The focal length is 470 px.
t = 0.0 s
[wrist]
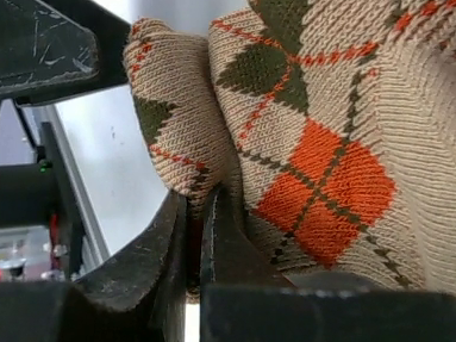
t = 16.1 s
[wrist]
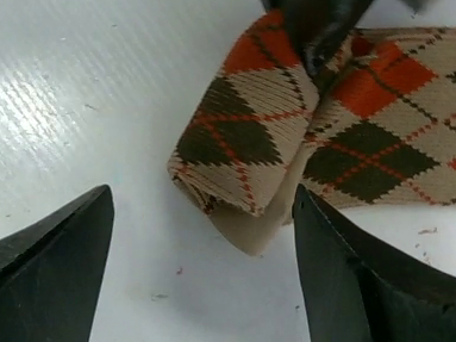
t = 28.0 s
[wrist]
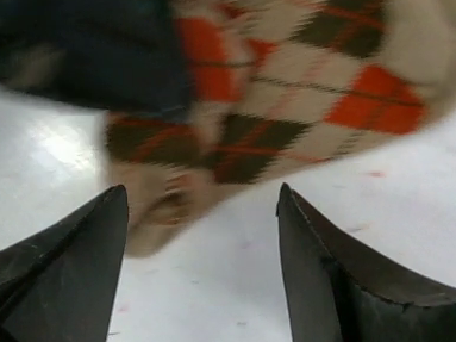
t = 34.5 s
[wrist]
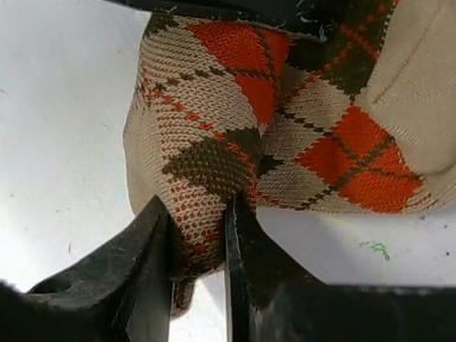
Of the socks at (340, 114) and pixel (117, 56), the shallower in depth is the socks at (340, 114).
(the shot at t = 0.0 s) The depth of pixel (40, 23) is 13.0 centimetres.
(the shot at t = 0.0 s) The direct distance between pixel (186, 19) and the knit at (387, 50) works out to 12.1 centimetres.
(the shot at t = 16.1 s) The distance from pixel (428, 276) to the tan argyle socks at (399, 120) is 12.9 centimetres.
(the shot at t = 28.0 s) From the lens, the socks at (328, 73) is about 19.5 centimetres away.
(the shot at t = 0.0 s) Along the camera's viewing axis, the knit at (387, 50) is 8.0 centimetres out.
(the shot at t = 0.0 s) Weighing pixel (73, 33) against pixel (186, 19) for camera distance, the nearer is pixel (73, 33).
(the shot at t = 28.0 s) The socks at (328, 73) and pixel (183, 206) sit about 8.1 centimetres from each other.
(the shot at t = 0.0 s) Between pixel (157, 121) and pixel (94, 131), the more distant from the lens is pixel (94, 131).
